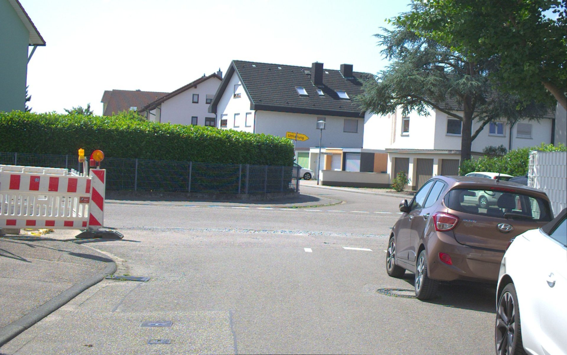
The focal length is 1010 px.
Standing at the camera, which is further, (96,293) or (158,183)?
(158,183)

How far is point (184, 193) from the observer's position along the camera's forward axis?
34223 mm

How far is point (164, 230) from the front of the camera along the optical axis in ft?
66.4

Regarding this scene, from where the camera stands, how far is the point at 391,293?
12.5 metres

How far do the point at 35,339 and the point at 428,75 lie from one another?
46.8m

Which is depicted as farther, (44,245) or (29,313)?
(44,245)

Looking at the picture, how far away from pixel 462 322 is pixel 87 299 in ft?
13.3

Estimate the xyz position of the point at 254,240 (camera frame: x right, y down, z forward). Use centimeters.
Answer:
(-51, 124, 1890)

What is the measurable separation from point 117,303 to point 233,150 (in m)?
25.0

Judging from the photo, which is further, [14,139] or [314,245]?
[14,139]

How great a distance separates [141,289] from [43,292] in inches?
60.3

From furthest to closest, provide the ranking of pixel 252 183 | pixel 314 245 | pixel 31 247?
pixel 252 183 → pixel 314 245 → pixel 31 247

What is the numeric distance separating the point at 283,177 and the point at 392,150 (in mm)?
34847

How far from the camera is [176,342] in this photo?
8473 millimetres

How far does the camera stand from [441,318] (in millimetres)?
10667

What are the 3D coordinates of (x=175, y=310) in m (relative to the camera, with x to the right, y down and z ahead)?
(-1.09, 1.39, 10.37)

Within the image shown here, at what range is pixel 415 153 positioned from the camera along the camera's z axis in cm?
6741

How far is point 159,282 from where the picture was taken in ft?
42.6

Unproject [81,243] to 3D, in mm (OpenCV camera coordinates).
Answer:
(-3331, 1146, 16884)

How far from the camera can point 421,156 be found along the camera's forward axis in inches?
2621

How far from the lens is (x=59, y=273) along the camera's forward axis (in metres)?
12.6

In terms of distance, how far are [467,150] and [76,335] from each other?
54227mm

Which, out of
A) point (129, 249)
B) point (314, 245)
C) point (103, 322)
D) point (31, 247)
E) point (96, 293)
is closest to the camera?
point (103, 322)
